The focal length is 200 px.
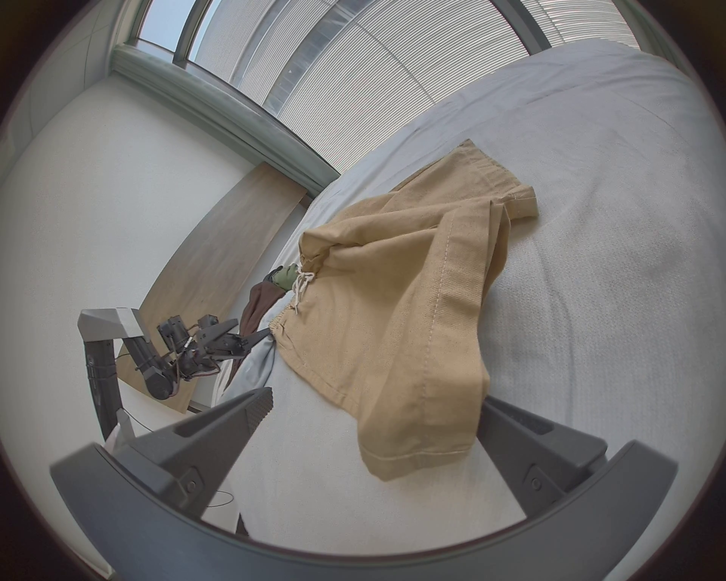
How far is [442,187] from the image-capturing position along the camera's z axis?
0.745ft

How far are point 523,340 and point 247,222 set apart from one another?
4.076 feet

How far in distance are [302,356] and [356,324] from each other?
4.74 inches

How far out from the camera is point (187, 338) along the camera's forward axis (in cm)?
29.1

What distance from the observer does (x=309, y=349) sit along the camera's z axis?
0.284 metres

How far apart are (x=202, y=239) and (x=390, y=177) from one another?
38.41 inches

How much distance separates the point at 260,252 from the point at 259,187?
45.8cm

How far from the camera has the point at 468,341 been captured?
75mm

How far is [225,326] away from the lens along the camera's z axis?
26.2 cm

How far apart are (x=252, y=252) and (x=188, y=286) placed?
37.9 cm

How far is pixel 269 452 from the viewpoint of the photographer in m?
0.223

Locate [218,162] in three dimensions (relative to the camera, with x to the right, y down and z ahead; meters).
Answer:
(-0.945, -0.847, 0.959)

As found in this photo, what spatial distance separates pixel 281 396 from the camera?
0.281 meters

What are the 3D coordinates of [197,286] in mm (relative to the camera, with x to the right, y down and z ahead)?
(-784, -19, 764)

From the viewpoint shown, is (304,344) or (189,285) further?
(189,285)

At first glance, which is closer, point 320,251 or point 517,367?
point 517,367

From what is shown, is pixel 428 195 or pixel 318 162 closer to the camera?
pixel 428 195

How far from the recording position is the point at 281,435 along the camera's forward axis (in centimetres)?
22.6

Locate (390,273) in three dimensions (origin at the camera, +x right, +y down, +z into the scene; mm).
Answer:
(28, -17, 191)

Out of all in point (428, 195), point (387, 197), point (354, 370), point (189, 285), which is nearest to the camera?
point (354, 370)

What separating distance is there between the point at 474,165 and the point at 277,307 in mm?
466

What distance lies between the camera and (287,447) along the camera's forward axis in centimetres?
20.3

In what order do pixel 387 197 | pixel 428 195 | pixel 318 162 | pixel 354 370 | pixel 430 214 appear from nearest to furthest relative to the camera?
pixel 430 214 < pixel 354 370 < pixel 428 195 < pixel 387 197 < pixel 318 162
